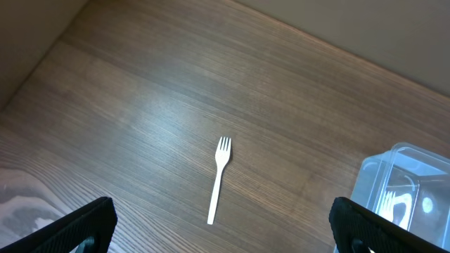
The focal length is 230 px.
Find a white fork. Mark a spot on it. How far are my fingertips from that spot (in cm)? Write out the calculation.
Where the fingertips would meet: at (222, 207), depth ≈ 9.5 cm
White fork: at (223, 147), depth ≈ 45.6 cm
Ahead = object depth − fingertip depth = 45.6 − 9.5 = 36.1 cm
Right of the fingertips ≈ -0.2 cm
Down from the fingertips ≈ 0.7 cm
Straight-line distance = √(ahead² + right² + down²) = √(36.1² + (-0.2)² + 0.7²) = 36.1 cm
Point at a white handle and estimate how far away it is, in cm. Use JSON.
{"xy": [214, 197], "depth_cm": 43.5}
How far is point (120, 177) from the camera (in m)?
0.451
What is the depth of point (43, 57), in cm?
51.9
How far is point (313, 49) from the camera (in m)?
0.513
